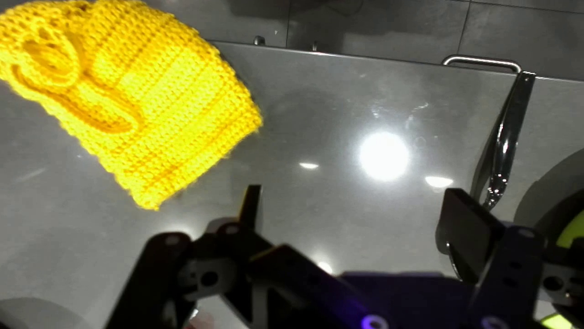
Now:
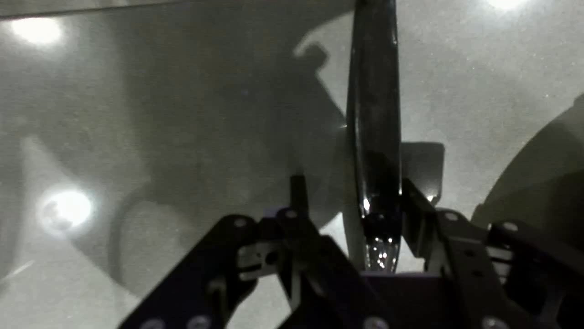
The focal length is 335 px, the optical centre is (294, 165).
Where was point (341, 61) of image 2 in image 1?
[499, 105]
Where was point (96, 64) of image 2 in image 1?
[387, 86]
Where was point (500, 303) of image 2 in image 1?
on the gripper
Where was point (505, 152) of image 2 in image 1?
[559, 160]
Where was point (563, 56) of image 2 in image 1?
out of view
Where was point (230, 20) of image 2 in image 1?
[455, 78]
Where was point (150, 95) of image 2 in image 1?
[406, 104]
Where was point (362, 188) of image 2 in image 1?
[492, 164]
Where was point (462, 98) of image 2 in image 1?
[548, 132]
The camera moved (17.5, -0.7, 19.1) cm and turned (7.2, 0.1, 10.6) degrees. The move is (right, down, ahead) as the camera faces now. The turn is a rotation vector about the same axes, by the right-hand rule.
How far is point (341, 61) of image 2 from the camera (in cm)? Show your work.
In image 1: (499, 105)
Lens distortion: small
Without the rotation = (499, 105) rotated by (-7.2, -0.1, -10.6) degrees = (484, 112)
Shift in x = 484 - 341 = 143 px
Pixels from centre = 484 - 294 = 190 px
Depth = (focal length * move right - pixels from centre * move ahead) / shift = (335 * 17.5 - 190 * 19.1) / 143 = (5862.5 - 3629) / 143 = 2233.5 / 143 = 15.6 cm
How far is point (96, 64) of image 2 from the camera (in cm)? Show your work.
In image 1: (387, 86)
Lens distortion: small
Without the rotation = (387, 86) rotated by (-7.2, -0.1, -10.6) degrees = (372, 114)
Shift in x = 372 - 96 = 276 px
Pixels from centre = 372 - 294 = 78 px
Depth = (focal length * move right - pixels from centre * move ahead) / shift = (335 * 17.5 - 78 * 19.1) / 276 = (5862.5 - 1489.8) / 276 = 4372.7 / 276 = 15.8 cm
